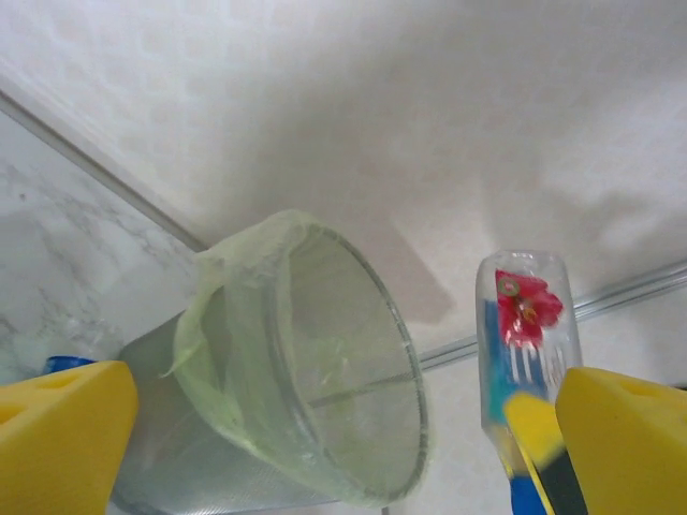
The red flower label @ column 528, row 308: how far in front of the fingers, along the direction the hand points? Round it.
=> 14 cm
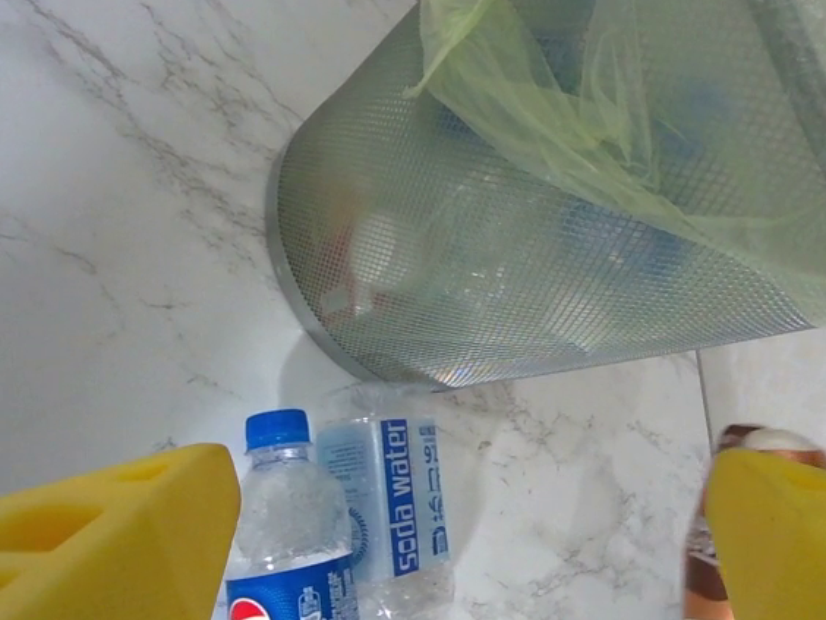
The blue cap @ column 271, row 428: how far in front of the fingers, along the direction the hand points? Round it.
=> 14 cm
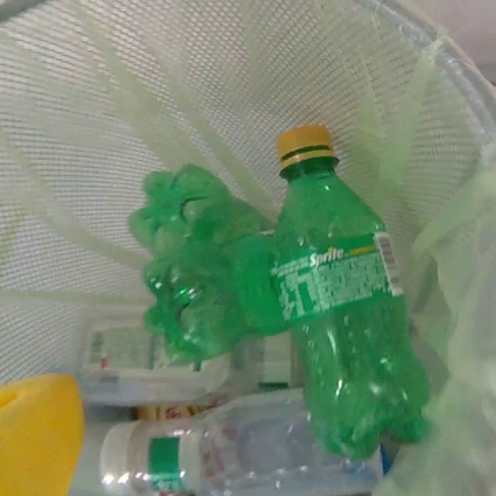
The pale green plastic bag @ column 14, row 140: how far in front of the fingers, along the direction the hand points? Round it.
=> 18 cm
